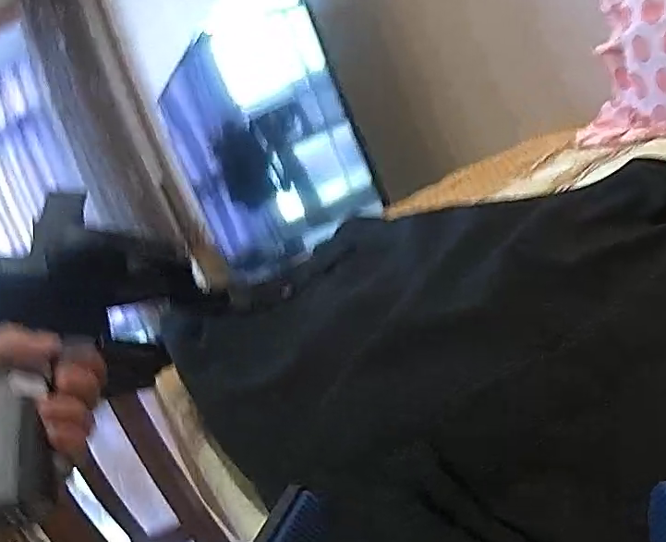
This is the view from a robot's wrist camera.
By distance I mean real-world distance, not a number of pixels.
[request] how far between the spot at (196, 304) and the spot at (255, 229)
[reply] 49.2 inches
[request] Is the spot at (560, 80) nearer the camera than the spot at (117, 212) is? Return a boolean.
[reply] True
[request] Guess how far the spot at (81, 133) is from the lens.
[reply] 118.6 inches
[request] depth of the spot at (559, 451)
[reply] 6.0 inches
[request] Estimate how far from the lens the spot at (255, 229) is.
[reply] 62.7 inches
